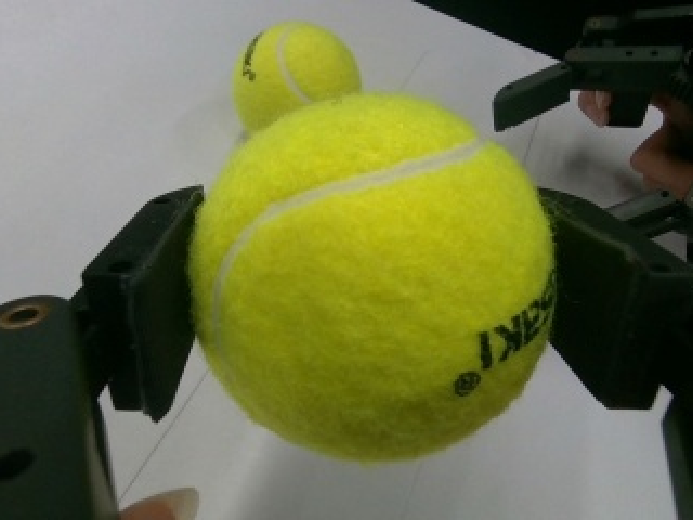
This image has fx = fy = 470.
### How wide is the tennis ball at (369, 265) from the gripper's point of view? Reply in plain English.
Best guess: 63 mm.

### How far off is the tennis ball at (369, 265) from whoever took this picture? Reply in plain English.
Roughly 69 mm.

